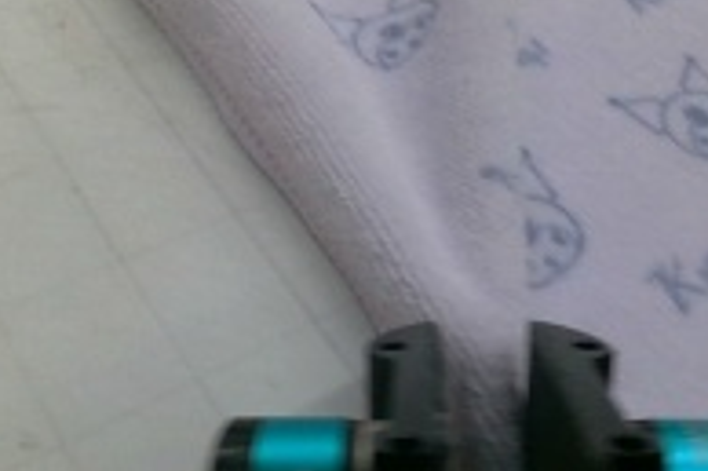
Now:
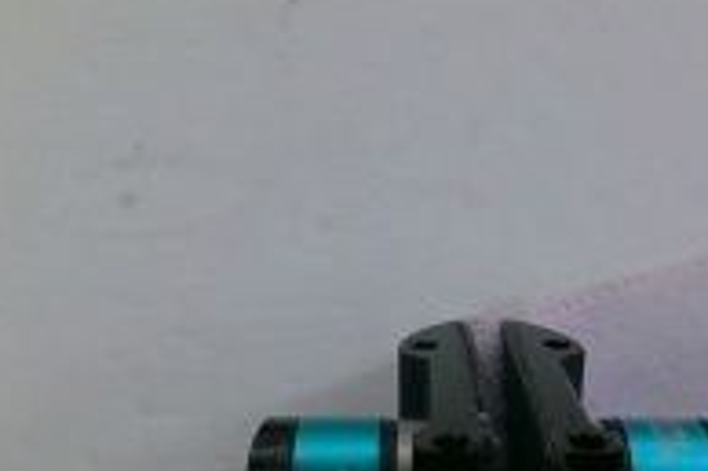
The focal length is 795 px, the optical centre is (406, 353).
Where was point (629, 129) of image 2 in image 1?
out of view
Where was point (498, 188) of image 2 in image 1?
out of view
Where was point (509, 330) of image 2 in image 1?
on the gripper
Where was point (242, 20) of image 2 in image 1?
out of view
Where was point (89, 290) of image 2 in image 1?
out of view
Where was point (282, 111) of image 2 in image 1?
out of view
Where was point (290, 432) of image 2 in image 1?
on the gripper
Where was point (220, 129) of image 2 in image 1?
out of view
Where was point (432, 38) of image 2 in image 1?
out of view
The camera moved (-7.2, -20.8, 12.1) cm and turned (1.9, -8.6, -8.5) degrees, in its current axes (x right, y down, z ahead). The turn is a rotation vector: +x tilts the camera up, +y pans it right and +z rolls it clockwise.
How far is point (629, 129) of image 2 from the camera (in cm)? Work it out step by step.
Match in image 1: out of view, so can't triangulate
Depth ≈ 15.7 cm
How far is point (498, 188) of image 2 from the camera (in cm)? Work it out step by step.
Match in image 1: out of view, so can't triangulate
Depth ≈ 14.4 cm
